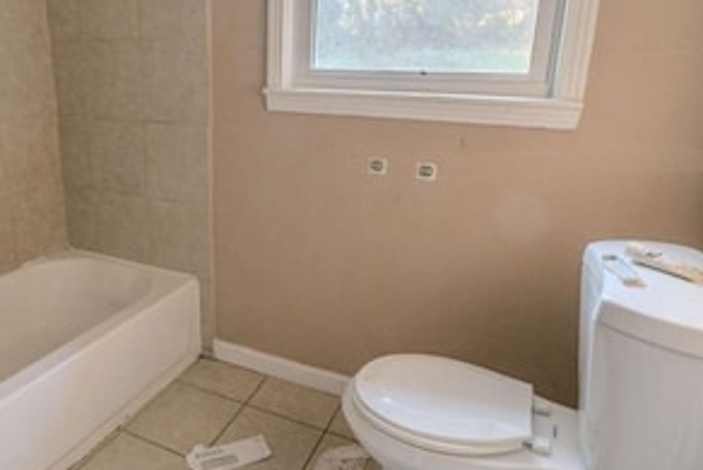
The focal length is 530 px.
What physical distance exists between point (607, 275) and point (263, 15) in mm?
1213

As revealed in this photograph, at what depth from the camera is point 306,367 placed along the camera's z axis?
1.99 meters

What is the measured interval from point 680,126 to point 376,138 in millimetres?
757

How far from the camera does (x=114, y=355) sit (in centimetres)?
162

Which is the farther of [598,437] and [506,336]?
[506,336]

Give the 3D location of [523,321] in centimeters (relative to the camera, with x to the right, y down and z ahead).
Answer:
(48, 25, 168)

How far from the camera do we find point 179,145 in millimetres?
1853

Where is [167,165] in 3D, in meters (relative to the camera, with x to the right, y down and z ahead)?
(-0.71, -0.27, 1.90)

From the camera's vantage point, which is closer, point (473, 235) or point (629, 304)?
point (629, 304)

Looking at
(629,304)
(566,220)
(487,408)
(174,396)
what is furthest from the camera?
(174,396)

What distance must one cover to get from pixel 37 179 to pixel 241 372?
3.77 ft

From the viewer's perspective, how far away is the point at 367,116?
5.33 ft

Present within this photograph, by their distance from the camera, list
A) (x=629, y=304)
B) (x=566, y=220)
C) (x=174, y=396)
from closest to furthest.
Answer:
(x=629, y=304), (x=566, y=220), (x=174, y=396)

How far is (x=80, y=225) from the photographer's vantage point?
2.15 meters

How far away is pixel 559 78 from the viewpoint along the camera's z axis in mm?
1448

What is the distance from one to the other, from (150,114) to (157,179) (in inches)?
9.8

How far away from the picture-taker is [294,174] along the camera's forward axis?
176 cm

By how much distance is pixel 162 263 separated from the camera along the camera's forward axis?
206 centimetres

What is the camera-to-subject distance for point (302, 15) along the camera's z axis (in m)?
1.65

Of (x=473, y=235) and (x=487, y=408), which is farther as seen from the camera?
(x=473, y=235)

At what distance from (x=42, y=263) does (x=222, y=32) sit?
1228 mm

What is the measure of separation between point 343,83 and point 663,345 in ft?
3.56

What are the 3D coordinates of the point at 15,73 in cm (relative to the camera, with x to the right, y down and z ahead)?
(-130, -62, 182)
